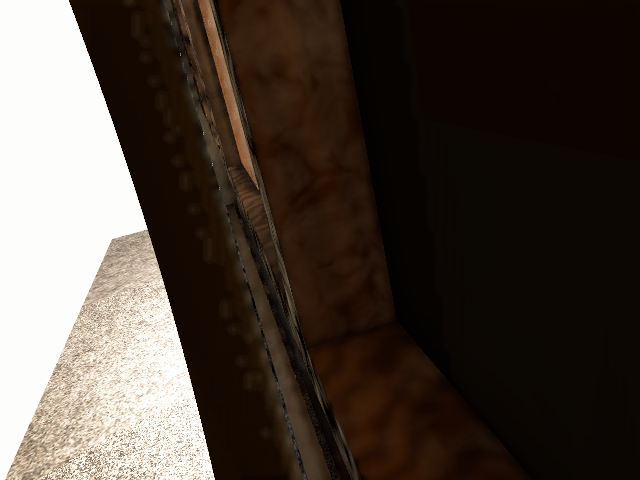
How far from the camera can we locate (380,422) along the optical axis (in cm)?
28.1

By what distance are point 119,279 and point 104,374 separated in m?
1.178

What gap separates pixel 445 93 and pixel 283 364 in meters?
1.660

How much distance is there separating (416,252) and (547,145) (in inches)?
5.68

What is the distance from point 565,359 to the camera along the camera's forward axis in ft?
0.576

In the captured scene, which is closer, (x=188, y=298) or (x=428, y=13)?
(x=188, y=298)

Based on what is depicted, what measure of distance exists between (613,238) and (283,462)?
104 millimetres

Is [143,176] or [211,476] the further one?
[211,476]

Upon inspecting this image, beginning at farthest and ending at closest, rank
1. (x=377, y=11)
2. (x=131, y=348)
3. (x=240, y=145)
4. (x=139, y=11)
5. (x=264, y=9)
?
(x=131, y=348) > (x=240, y=145) > (x=264, y=9) > (x=377, y=11) > (x=139, y=11)

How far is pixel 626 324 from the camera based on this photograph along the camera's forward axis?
0.464ft

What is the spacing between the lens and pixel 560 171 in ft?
0.493

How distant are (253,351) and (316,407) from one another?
1542 mm

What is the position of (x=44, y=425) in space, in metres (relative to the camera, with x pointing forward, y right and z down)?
(1.983, -1.076, 0.724)

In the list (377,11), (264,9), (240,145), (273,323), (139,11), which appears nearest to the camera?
(139,11)

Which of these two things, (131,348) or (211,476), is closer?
(211,476)

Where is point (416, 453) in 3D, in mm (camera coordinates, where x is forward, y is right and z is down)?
(255, 49, 107)

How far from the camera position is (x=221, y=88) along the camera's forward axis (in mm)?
1004

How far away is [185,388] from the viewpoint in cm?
201.5

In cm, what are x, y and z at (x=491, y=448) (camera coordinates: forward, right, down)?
(24.9, 8.4, 10.2)

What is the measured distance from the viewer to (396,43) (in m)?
0.237

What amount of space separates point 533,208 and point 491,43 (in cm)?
5.6

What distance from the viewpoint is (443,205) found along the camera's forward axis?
0.238 metres

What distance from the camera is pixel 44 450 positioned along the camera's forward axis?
1839mm
